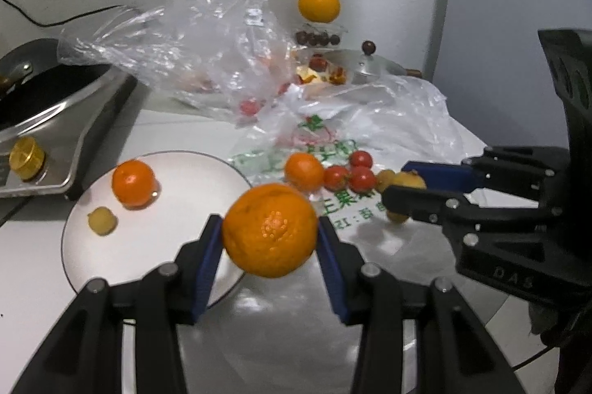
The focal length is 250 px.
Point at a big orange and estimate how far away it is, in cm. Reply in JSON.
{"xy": [269, 227], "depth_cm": 9.7}
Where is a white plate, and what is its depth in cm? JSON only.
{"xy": [201, 186], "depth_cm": 23.8}
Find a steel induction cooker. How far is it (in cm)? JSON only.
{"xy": [69, 114], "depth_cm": 22.6}
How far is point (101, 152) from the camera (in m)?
0.301
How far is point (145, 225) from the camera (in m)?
0.203
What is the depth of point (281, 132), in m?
0.286
